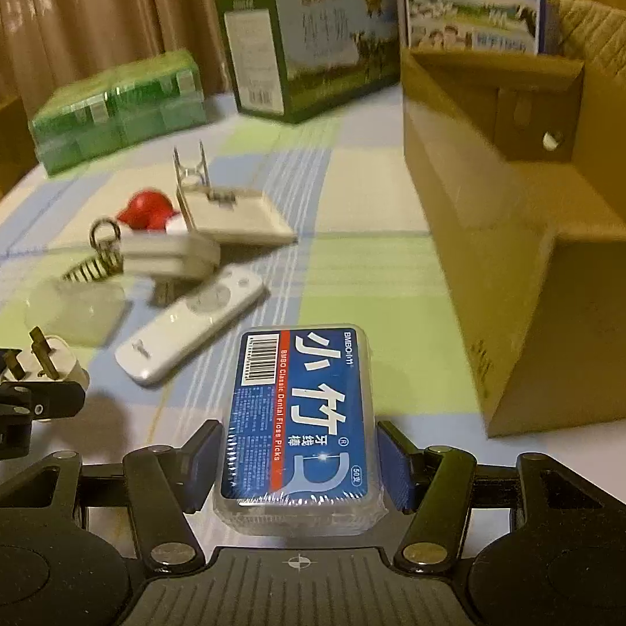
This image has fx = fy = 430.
In image terms, the vertical direction the blue label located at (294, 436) must move to reach the brown cardboard box located at (601, 264) is up.
To reach the blue label, the brown cardboard box located at (601, 264) would have to move horizontally in the image, toward the left.
